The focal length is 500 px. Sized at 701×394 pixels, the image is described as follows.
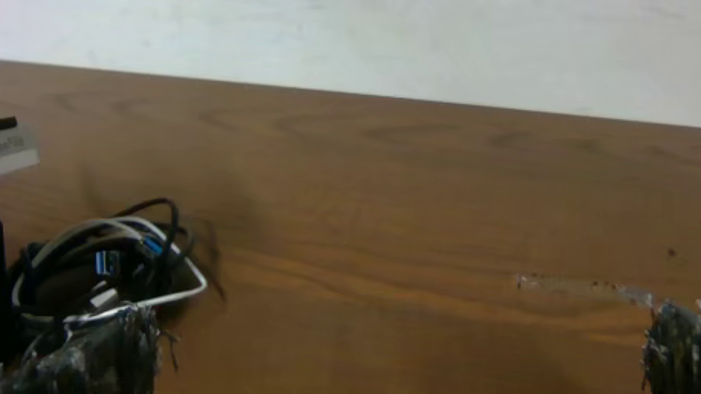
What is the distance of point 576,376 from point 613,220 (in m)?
0.166

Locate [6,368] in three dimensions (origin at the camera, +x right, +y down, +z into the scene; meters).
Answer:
(-0.174, 0.087, 0.269)

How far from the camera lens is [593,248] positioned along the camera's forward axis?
0.361 metres

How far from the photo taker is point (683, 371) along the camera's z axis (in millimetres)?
80

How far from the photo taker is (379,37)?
566mm

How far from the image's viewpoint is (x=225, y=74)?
2.116ft

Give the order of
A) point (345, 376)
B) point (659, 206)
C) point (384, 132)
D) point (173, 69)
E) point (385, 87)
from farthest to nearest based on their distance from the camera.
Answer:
point (173, 69) → point (385, 87) → point (384, 132) → point (659, 206) → point (345, 376)

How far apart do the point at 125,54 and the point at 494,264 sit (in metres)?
0.565

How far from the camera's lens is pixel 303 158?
485 mm

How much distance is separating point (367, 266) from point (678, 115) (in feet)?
1.355

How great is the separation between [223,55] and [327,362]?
0.463 m

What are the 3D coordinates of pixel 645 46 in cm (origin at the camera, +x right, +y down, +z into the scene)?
(31.2, -15.9, 49.3)

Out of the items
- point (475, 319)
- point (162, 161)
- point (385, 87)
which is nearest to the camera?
point (475, 319)

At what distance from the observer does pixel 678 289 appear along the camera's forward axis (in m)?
0.324

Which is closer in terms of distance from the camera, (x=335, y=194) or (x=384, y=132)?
(x=335, y=194)

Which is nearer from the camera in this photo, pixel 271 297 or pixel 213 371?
pixel 213 371

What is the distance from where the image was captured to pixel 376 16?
55.4 cm

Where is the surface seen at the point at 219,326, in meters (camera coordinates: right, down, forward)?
(-0.080, 0.079, 0.315)

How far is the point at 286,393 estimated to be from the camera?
27.5 cm

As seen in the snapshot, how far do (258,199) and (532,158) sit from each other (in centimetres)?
26.3

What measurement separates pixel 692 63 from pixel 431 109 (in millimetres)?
282

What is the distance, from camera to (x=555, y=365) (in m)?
0.279

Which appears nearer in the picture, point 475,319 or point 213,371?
point 213,371
